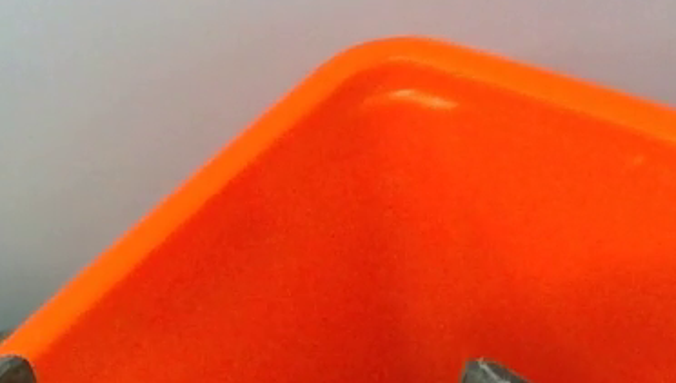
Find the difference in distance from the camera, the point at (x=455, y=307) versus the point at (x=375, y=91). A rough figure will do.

~8 centimeters

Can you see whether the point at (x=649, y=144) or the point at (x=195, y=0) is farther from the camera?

The point at (x=195, y=0)

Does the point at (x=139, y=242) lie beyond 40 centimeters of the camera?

No

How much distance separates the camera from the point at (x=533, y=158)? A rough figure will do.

~38 centimeters

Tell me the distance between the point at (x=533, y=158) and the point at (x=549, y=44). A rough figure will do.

~14 centimeters

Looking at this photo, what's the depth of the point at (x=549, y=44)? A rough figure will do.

~49 centimeters

